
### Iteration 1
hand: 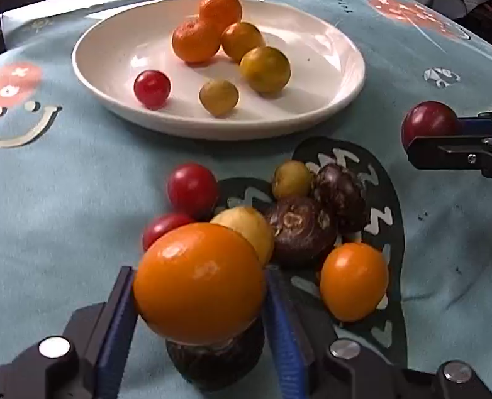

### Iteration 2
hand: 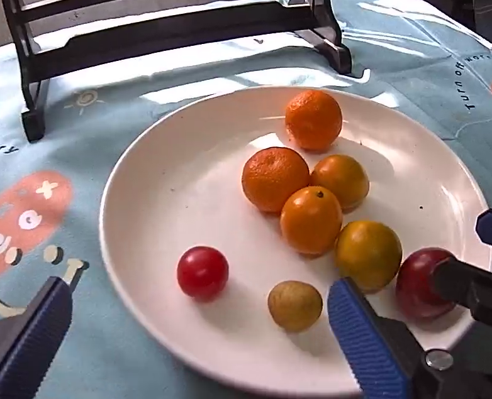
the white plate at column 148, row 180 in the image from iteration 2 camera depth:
265 millimetres
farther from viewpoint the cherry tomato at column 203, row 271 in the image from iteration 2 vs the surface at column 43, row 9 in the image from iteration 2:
The surface at column 43, row 9 in the image from iteration 2
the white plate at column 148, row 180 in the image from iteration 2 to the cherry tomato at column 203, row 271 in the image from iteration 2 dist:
93 millimetres
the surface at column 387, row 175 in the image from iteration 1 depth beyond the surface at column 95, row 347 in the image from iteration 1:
197 millimetres
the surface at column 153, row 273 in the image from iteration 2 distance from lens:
219 millimetres
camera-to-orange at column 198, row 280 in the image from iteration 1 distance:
100 millimetres
